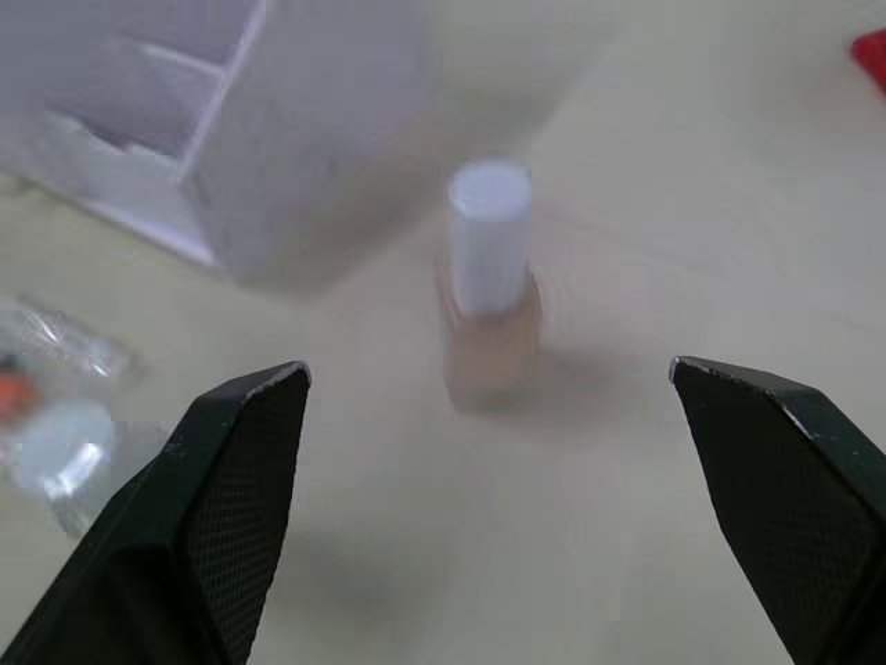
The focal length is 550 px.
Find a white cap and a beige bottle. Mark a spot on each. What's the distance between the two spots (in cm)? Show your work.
White cap: pixel (490, 193), depth: about 14.5 cm
Beige bottle: pixel (490, 301), depth: about 17.3 cm
Offset across the image: about 2.7 cm
Depth offset = 17.3 - 14.5 = 2.8 cm
Total distance = sqrt(offset across the image^2 + depth offset^2) = sqrt(2.7^2 + 2.8^2) = 3.9 cm
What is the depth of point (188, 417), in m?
0.070
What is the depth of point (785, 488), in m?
0.069
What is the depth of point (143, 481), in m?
0.061
